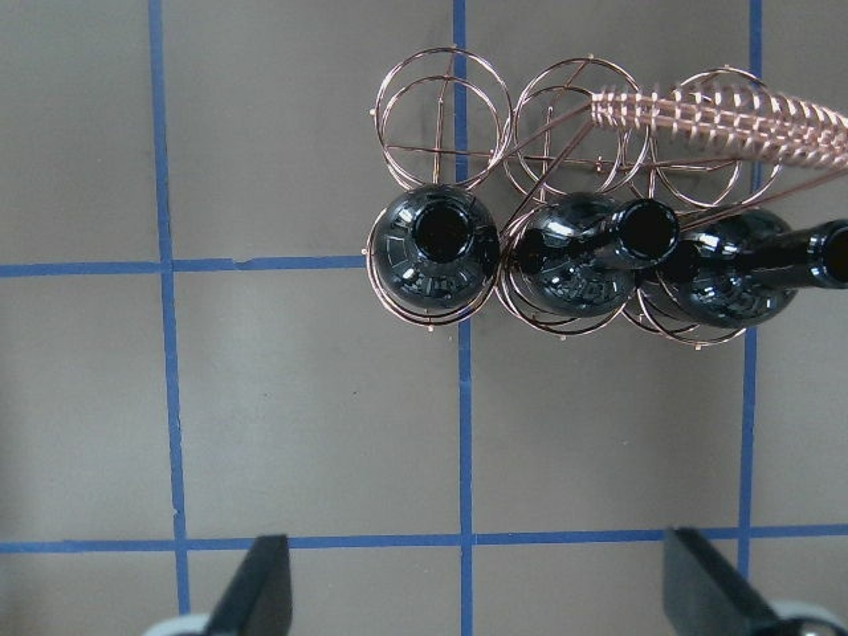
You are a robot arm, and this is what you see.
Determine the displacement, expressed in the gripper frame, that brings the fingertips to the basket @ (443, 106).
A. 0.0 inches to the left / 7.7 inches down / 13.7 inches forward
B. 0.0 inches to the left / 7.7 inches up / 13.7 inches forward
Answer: B.
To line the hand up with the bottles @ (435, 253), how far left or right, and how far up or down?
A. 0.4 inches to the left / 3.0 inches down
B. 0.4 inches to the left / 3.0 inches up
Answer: B.
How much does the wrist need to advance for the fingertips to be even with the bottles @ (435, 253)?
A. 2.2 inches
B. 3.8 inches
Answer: B.
